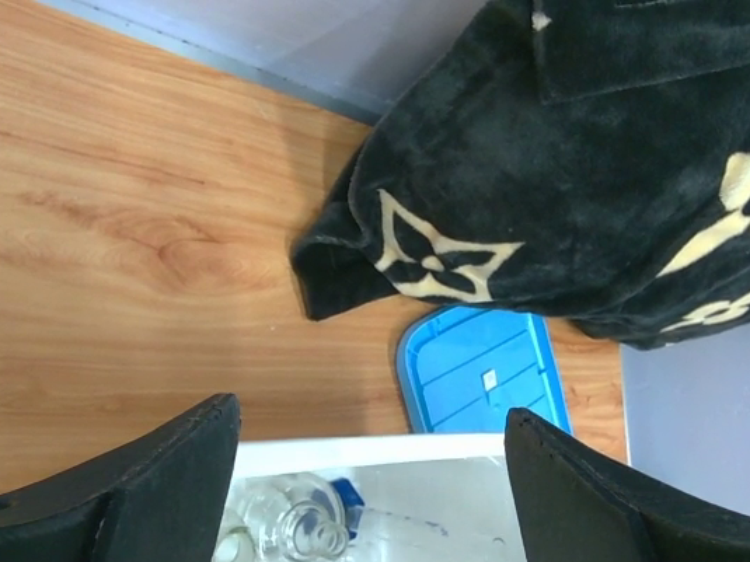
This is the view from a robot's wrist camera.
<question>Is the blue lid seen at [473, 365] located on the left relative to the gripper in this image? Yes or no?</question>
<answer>No</answer>
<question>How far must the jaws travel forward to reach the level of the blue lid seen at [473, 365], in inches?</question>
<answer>10.8</answer>
